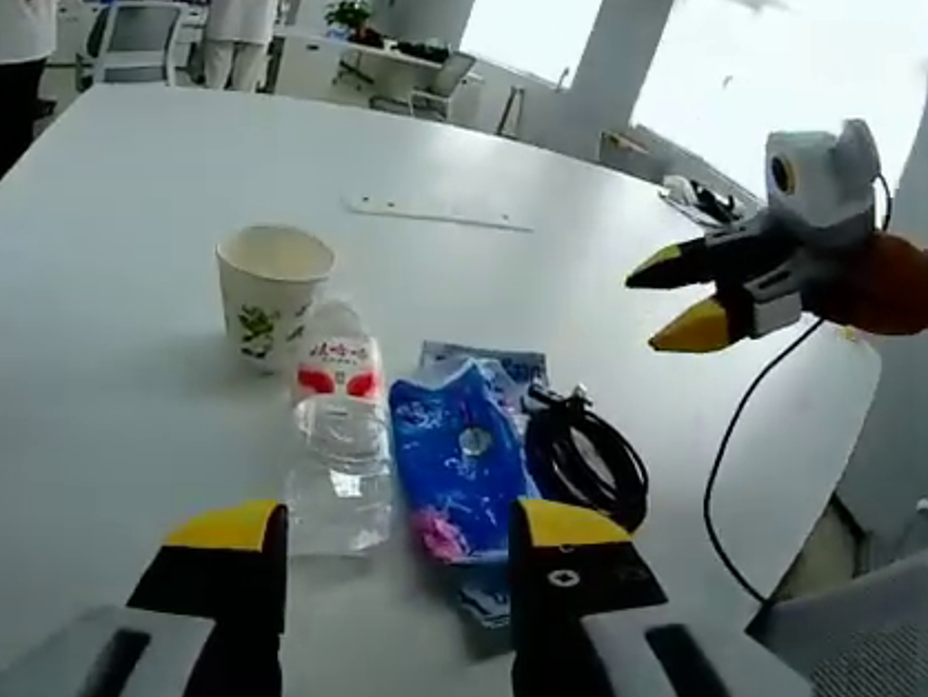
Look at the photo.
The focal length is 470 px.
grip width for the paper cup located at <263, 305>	2.3 in
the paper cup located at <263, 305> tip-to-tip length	3.4 in
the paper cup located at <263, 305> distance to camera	10.5 in
